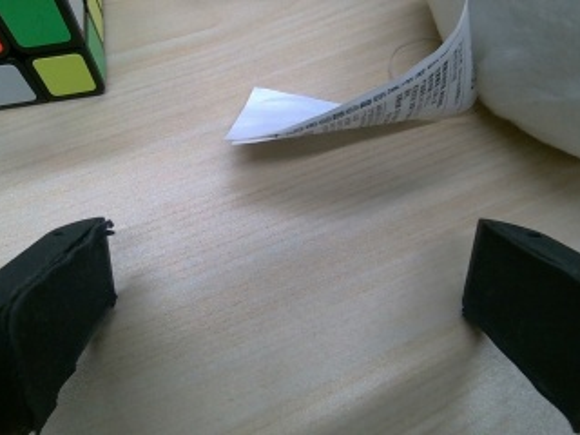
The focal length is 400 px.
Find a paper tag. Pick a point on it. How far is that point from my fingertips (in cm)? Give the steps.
Where the fingertips would meet: at (289, 243), depth ~ 11.4 cm
Paper tag: at (432, 93), depth ~ 10.8 cm
Forward = object depth - fingertip depth = 10.8 - 11.4 = -0.6 cm
Right of the fingertips ~ 3.9 cm
Down from the fingertips ~ -4.2 cm
Distance = sqrt(forward**2 + right**2 + down**2) = sqrt((-0.6)**2 + 3.9**2 + (-4.2)**2) = 5.8 cm
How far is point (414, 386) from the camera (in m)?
0.09
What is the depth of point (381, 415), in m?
0.09
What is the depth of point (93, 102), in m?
0.13
